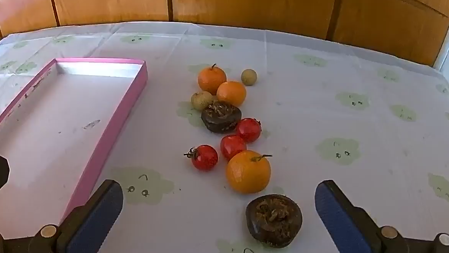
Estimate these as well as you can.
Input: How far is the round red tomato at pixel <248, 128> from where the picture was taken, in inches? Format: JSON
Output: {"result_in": 10}
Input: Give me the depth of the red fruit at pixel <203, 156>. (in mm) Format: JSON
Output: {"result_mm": 220}
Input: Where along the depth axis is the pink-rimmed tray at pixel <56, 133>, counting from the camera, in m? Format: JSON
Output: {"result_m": 0.24}
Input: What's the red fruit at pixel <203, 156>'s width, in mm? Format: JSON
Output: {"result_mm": 25}
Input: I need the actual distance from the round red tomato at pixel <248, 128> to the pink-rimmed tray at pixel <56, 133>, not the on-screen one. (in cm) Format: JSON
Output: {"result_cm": 24}
